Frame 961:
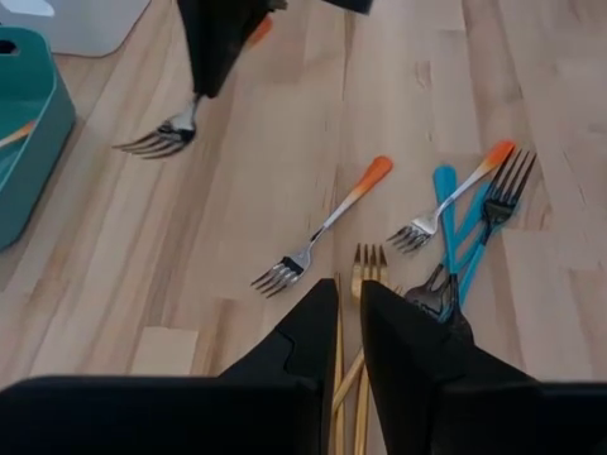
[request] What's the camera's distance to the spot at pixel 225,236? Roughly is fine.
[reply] 341 mm
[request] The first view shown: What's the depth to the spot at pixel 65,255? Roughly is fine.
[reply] 337 mm
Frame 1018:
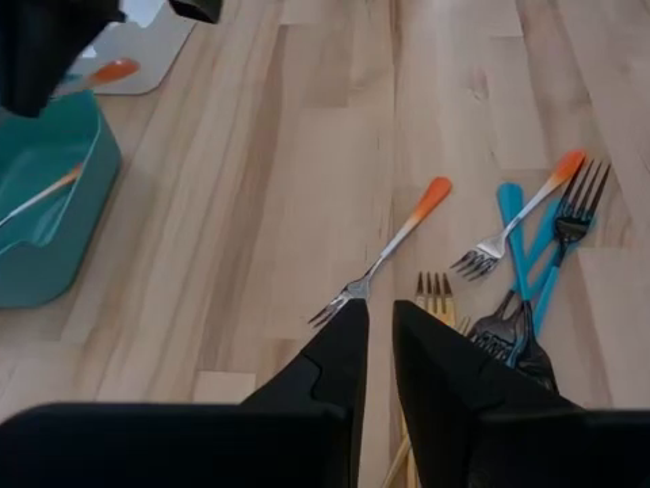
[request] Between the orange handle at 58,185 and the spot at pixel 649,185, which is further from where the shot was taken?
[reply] the orange handle at 58,185
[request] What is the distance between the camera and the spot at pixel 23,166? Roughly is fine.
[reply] 448 mm
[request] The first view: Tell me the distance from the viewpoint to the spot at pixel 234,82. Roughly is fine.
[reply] 438 mm
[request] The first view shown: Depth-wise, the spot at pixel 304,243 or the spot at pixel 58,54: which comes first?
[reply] the spot at pixel 304,243
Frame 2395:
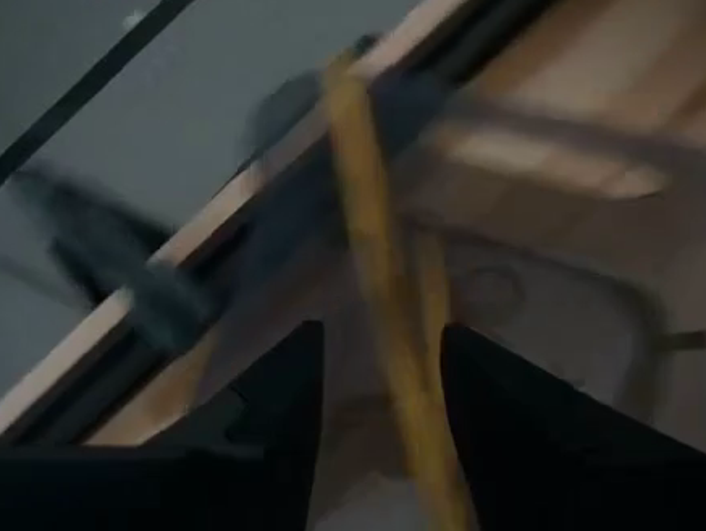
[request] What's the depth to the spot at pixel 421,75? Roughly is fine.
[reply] 185 mm
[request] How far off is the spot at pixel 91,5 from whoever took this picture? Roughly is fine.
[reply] 1293 mm
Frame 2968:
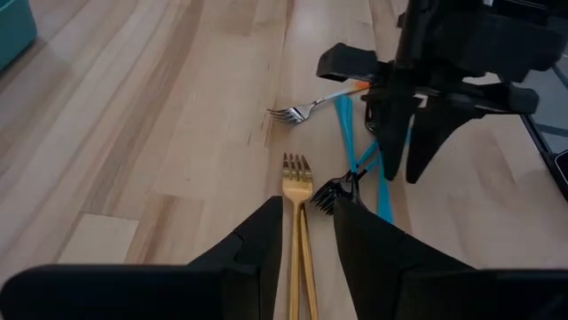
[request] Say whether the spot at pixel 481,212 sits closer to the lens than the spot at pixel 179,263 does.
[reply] no
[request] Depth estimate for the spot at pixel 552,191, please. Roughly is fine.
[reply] 321 mm
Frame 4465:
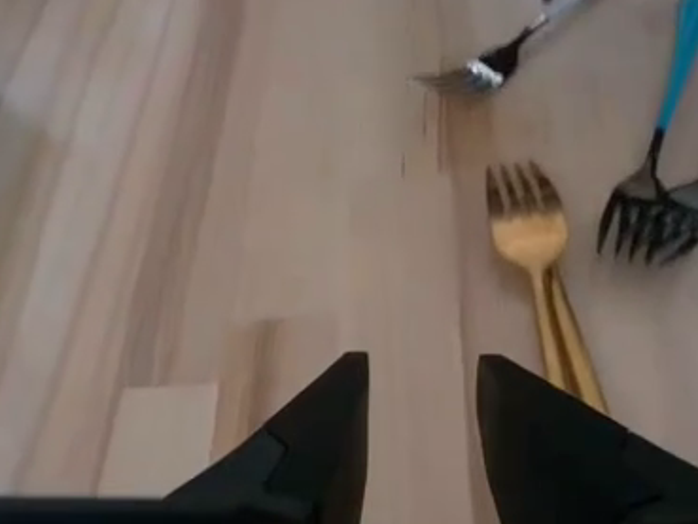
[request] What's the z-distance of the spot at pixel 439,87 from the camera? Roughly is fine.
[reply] 292 mm
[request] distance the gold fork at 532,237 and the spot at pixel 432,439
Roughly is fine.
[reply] 80 mm
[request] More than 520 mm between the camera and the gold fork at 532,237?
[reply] no
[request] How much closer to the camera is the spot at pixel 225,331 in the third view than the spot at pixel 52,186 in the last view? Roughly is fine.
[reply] 116 mm
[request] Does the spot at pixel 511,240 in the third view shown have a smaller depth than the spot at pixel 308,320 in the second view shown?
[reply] yes
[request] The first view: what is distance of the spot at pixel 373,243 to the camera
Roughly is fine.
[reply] 332 mm
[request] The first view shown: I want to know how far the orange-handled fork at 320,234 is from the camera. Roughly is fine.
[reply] 337 mm
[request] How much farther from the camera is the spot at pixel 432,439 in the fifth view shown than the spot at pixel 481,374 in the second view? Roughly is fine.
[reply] 139 mm
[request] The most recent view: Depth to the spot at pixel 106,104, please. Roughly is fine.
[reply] 341 mm
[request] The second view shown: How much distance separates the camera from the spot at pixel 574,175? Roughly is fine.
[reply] 355 mm
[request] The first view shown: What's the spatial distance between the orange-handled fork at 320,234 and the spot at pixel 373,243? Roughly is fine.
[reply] 44 mm
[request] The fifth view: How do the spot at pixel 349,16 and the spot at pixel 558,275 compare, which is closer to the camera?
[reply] the spot at pixel 558,275
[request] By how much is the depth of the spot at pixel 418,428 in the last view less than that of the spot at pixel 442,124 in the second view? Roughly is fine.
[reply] 201 mm
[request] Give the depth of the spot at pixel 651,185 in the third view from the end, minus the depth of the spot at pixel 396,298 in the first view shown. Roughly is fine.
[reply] 90 mm
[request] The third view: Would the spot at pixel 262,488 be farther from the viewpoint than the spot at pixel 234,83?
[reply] no
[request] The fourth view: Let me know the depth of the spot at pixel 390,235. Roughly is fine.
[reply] 73 mm
